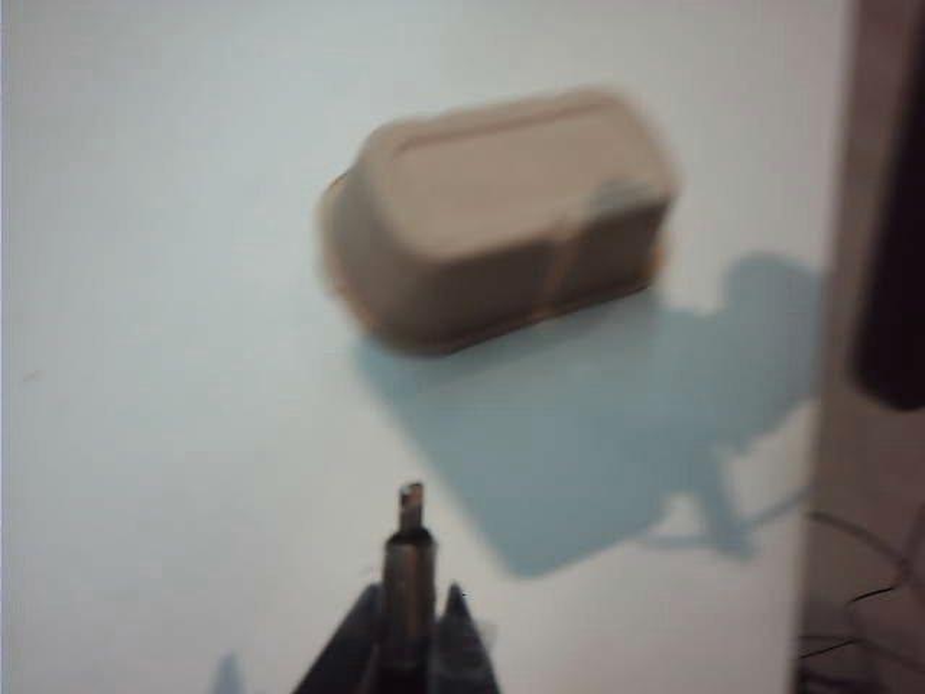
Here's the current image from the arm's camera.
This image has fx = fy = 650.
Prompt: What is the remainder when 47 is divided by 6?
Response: The remainder when 47 is divided by 6 is 5.

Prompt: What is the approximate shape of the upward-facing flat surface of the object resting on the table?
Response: Roughly rectangular with rounded corners

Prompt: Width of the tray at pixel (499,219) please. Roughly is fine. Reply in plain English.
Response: It's about 0.11 metres across.

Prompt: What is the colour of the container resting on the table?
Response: The container is beige or light brown.

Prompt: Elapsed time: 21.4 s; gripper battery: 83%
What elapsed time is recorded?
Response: The recorded elapsed time is 21.4 s.

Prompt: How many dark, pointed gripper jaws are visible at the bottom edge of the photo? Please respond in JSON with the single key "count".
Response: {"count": 2}

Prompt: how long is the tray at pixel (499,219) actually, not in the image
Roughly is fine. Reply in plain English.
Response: It comes to about 0.17 metres.

